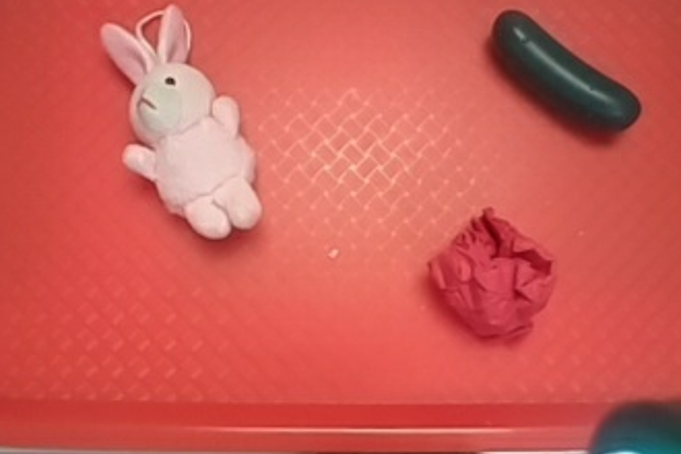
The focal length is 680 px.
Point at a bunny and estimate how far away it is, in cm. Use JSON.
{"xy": [188, 131], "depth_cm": 27.3}
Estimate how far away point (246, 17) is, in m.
0.309
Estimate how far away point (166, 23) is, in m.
0.296
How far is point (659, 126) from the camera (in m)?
0.308
